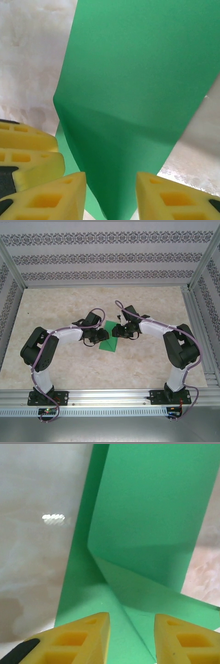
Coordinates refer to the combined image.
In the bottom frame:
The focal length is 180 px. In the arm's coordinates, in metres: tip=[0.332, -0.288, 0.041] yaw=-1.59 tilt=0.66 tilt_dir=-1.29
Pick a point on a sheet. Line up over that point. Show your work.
Sheet: at (152, 512)
Spot straight below the gripper: (110, 602)
Offset right in the image ≈ 0.032 m
Offset up in the image ≈ 0.054 m
Image right, in the arm's axes = (cos(yaw), sin(yaw)) = (cos(-1.59), sin(-1.59)) = (-0.019, -1.000)
Image up, in the arm's axes = (-sin(yaw), cos(yaw)) = (1.000, -0.019)
Move = offset right × image right + offset up × image up = 0.032 × (-0.019, -1.000) + 0.054 × (1.000, -0.019) = (0.053, -0.033) m
Target = tip + move = (0.332, -0.288) + (0.053, -0.033) = (0.385, -0.321) m
Length of the move = √(0.053² + (-0.033)²) = 0.062 m
Lined up already (within 0.02 m)? 0.062 ≥ 0.02, so no
